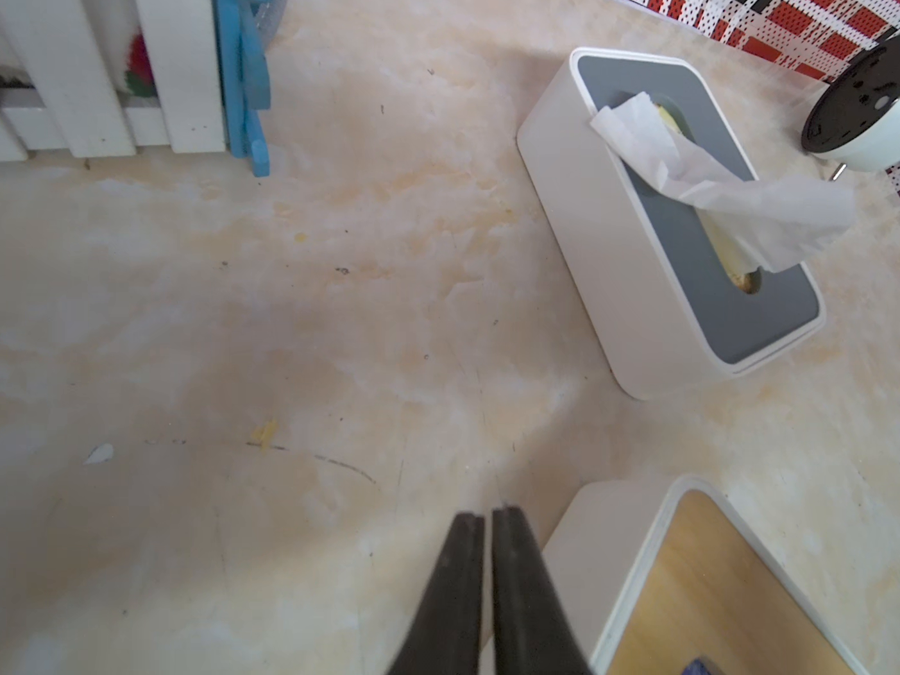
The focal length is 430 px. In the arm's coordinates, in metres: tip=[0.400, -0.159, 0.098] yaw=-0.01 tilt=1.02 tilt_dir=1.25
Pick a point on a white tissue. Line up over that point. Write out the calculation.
White tissue: at (779, 219)
Where the gripper would land: (384, 535)
Error right in the image ≈ 0.134 m
Error up in the image ≈ 0.110 m
Image right, in the arm's axes = (cos(yaw), sin(yaw)) = (cos(-0.01), sin(-0.01)) = (1.000, -0.010)
Image up, in the arm's axes = (-sin(yaw), cos(yaw)) = (0.010, 1.000)
Move = error right × image right + error up × image up = 0.134 × (1.000, -0.010) + 0.110 × (0.010, 1.000) = (0.135, 0.109) m
New position = tip + move = (0.400, -0.159) + (0.135, 0.109) = (0.535, -0.050) m
Length of the move = √(0.135² + 0.109²) = 0.174 m
Already lined up (within 0.02 m)? 0.174 ≥ 0.02, so no
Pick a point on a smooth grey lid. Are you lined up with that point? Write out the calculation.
Smooth grey lid: at (745, 321)
Where the gripper would land: (384, 535)
Error right in the image ≈ 0.156 m
Error up in the image ≈ 0.087 m
Image right, in the arm's axes = (cos(yaw), sin(yaw)) = (cos(-0.01), sin(-0.01)) = (1.000, -0.010)
Image up, in the arm's axes = (-sin(yaw), cos(yaw)) = (0.010, 1.000)
Move = error right × image right + error up × image up = 0.156 × (1.000, -0.010) + 0.087 × (0.010, 1.000) = (0.157, 0.085) m
New position = tip + move = (0.400, -0.159) + (0.157, 0.085) = (0.557, -0.074) m
Length of the move = √(0.157² + 0.085²) = 0.179 m
Lined up (within 0.02 m)? 0.179 ≥ 0.02, so no
